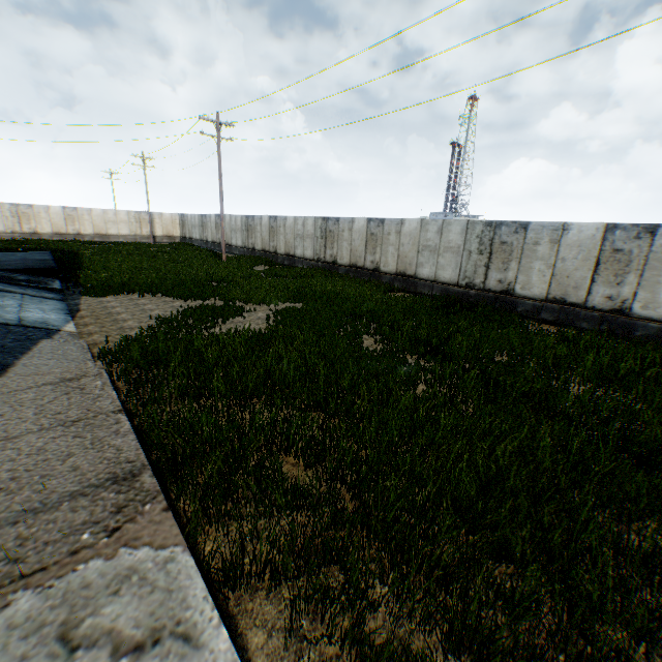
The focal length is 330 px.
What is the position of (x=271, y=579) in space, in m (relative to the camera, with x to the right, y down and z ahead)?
(-0.52, 2.15, 2.87)

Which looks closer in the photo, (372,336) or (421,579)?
(421,579)

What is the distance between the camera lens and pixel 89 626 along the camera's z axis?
211 cm

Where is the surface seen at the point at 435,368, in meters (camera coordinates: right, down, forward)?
(2.37, 0.85, 7.46)

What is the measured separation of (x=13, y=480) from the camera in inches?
127

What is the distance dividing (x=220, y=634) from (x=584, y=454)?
5.49m

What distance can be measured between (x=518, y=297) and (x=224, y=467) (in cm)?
1331

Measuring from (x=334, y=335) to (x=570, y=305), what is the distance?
9218 mm

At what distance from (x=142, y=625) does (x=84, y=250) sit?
30.4 meters

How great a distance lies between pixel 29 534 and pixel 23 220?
44.9m

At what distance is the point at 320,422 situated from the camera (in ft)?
18.5

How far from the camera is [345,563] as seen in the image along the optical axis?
3.17 m

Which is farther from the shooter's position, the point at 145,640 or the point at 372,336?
the point at 372,336

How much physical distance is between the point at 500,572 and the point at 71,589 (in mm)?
3682

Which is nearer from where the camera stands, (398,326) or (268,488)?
(268,488)

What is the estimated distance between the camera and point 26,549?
257 cm

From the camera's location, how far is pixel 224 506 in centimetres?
371

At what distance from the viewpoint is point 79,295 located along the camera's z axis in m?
13.5

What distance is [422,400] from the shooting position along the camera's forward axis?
6.12 metres

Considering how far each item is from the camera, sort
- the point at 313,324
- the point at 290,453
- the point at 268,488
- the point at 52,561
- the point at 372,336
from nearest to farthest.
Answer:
the point at 52,561 < the point at 268,488 < the point at 290,453 < the point at 372,336 < the point at 313,324

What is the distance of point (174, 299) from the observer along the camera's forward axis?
13492mm

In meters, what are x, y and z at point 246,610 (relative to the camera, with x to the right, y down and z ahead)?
(-0.73, 2.41, 2.85)

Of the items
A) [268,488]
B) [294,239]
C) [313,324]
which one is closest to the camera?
[268,488]
